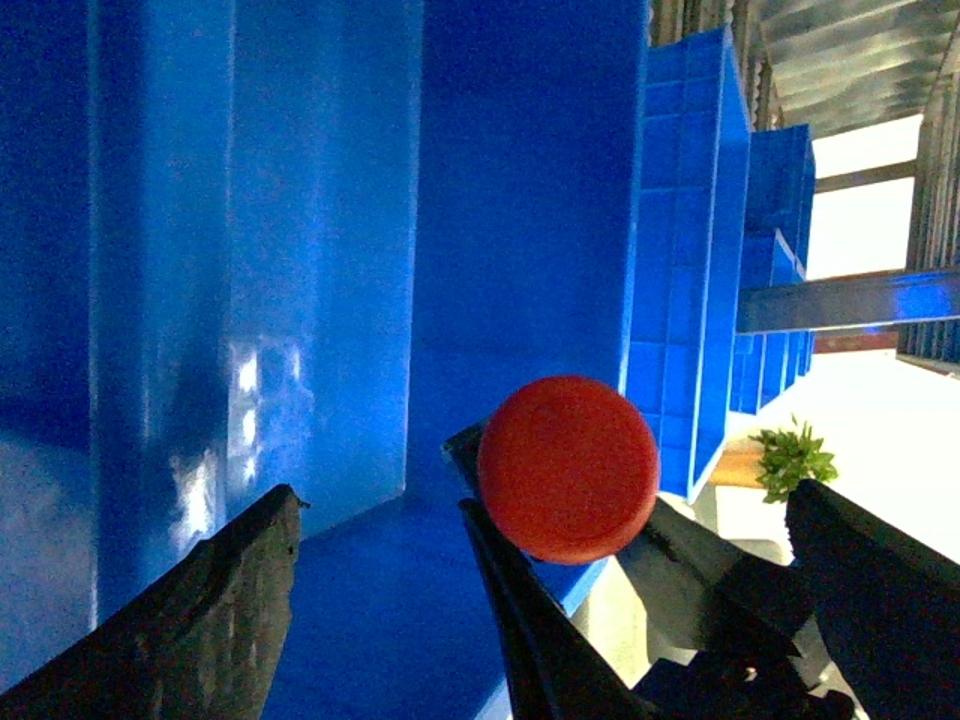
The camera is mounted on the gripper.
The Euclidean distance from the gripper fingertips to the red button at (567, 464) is 0.014 m.
